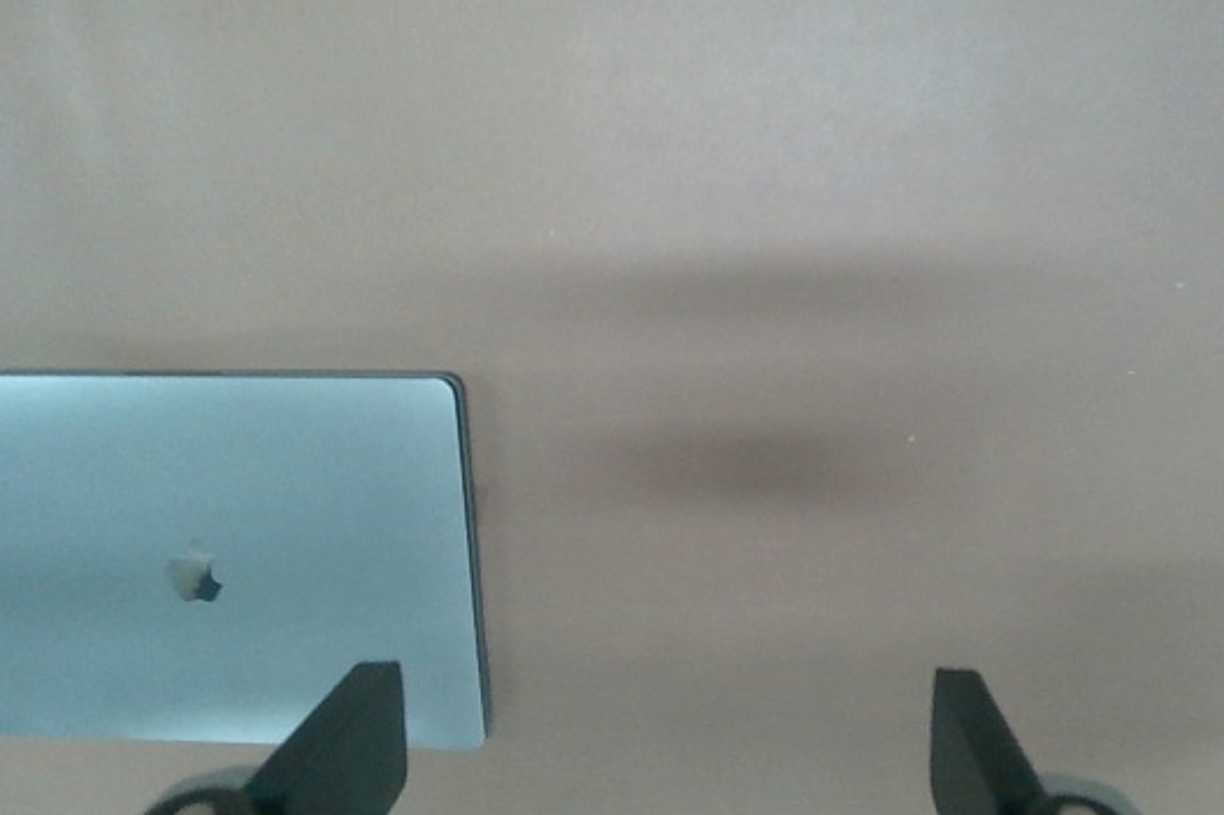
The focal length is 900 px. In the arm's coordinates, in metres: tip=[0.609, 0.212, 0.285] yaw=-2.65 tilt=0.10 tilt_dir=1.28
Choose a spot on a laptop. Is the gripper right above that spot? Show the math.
Laptop: at (212, 542)
Spot straight below the gripper: (750, 373)
Error right in the image ≈ -0.286 m
Error up in the image ≈ -0.091 m
Image right, in the arm's axes = (cos(yaw), sin(yaw)) = (cos(-2.65), sin(-2.65)) = (-0.882, -0.472)
Image up, in the arm's axes = (-sin(yaw), cos(yaw)) = (0.472, -0.882)
Move = error right × image right + error up × image up = -0.286 × (-0.882, -0.472) + (-0.091) × (0.472, -0.882) = (0.209, 0.215) m
New position = tip + move = (0.609, 0.212) + (0.209, 0.215) = (0.818, 0.427) m
Distance to move = √(0.209² + 0.215²) = 0.300 m
Lined up (within 0.02 m)? 0.300 ≥ 0.02, so no
